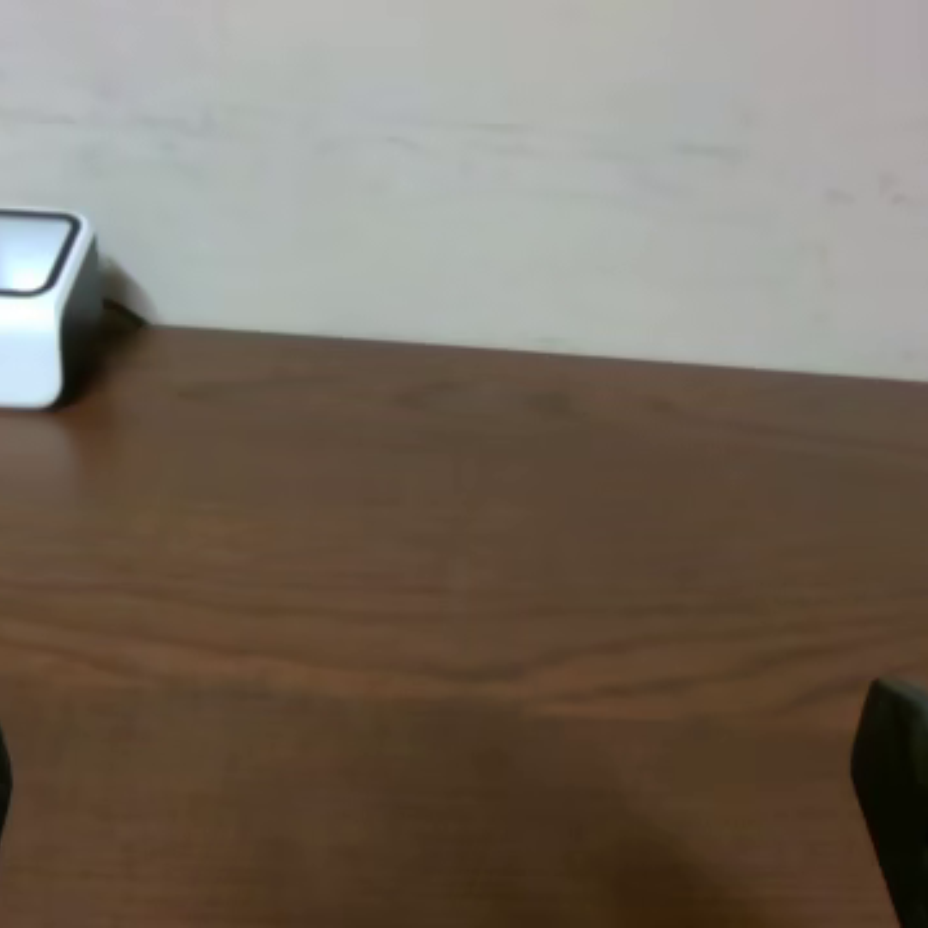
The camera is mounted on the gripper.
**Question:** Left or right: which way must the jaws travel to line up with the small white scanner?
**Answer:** left

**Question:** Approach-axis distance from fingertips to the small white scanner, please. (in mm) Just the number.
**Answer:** 373

